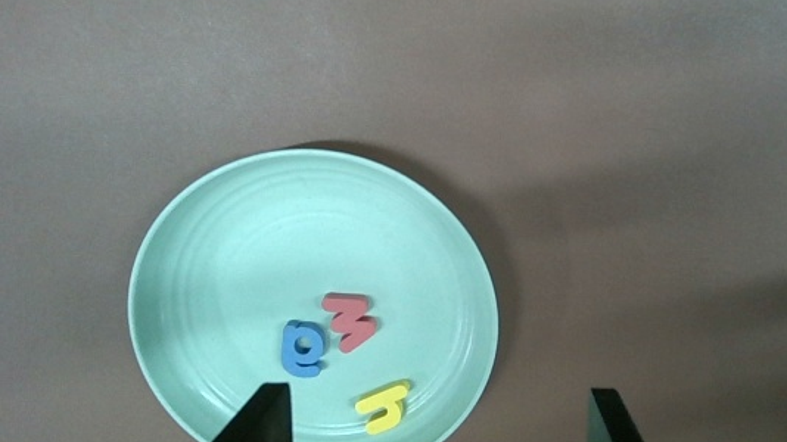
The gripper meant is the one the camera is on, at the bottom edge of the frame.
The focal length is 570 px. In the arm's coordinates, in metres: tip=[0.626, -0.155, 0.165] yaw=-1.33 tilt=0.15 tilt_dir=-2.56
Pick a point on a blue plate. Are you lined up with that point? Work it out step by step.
Blue plate: at (283, 229)
Spot straight below the gripper: (443, 251)
Gap right in the image ≈ -0.088 m
Gap up in the image ≈ 0.013 m
Image right, in the arm's axes = (cos(yaw), sin(yaw)) = (cos(-1.33), sin(-1.33)) = (0.238, -0.971)
Image up, in the arm's axes = (-sin(yaw), cos(yaw)) = (0.971, 0.238)
Move = gap right × image right + gap up × image up = -0.088 × (0.238, -0.971) + 0.013 × (0.971, 0.238) = (-0.008, 0.089) m
Goal = tip + move = (0.626, -0.155) + (-0.008, 0.089) = (0.618, -0.066) m
Length of the move = √((-0.008)² + 0.089²) = 0.089 m
Lined up (within 0.02 m)? 0.089 ≥ 0.02, so no
